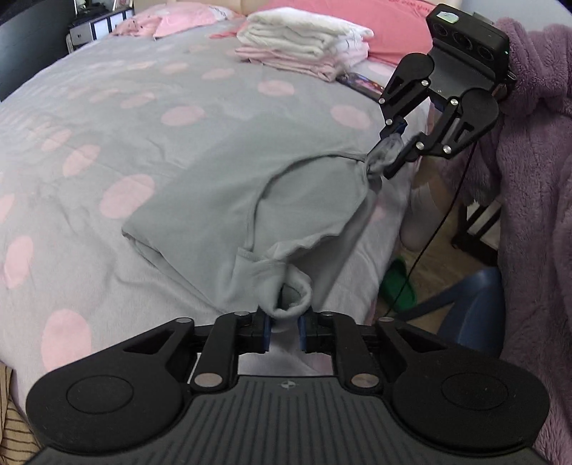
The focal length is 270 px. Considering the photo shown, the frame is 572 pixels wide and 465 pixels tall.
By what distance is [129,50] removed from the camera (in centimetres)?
65.7

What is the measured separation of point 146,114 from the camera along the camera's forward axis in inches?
14.69

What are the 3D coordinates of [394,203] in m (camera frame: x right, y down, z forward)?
(0.129, -0.043, 0.301)

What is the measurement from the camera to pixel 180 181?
0.242 metres

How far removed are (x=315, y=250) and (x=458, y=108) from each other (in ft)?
0.673

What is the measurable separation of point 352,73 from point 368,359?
60.8 cm

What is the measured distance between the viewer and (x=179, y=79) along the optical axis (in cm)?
46.0

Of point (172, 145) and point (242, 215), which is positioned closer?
point (242, 215)

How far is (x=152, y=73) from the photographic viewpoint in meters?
0.488

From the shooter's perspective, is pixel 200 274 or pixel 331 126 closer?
pixel 200 274

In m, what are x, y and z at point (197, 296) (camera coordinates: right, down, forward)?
(-0.075, 0.048, 0.210)

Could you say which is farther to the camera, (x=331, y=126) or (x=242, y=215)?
(x=331, y=126)

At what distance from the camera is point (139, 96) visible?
41.9cm

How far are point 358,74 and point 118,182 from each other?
0.527 metres

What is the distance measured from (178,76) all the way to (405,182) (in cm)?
50.5

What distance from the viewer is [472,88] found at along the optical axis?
0.615 ft

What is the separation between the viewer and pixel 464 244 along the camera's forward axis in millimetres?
905
